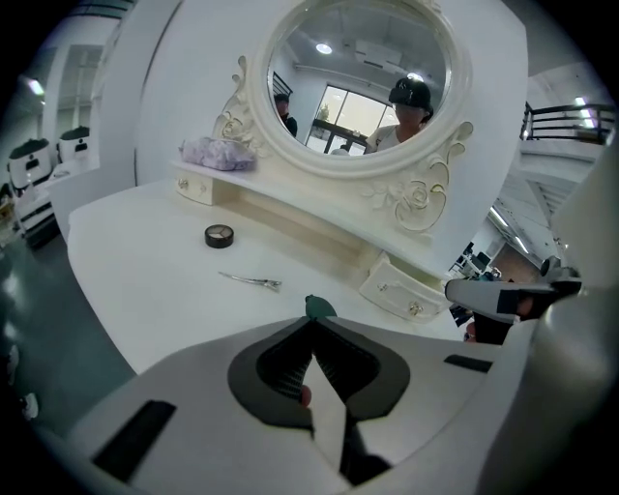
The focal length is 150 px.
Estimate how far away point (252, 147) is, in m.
0.326
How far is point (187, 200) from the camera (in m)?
0.297
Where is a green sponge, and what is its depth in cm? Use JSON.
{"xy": [319, 308], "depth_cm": 12.1}
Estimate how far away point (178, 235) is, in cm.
20.3
